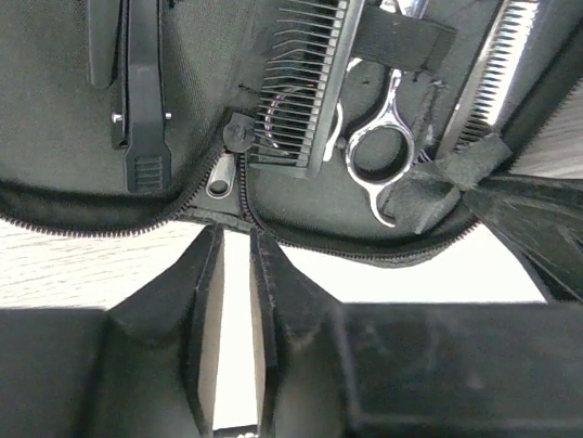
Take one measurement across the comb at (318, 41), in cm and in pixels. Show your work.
Actual span ≈ 2.5 cm
Edges: (274, 29), (350, 51)
Span in pixels = √((350 - 274)² + (51 - 29)²) = 79 px
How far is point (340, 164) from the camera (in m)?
0.17
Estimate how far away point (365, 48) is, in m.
0.15
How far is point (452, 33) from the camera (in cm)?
14.8
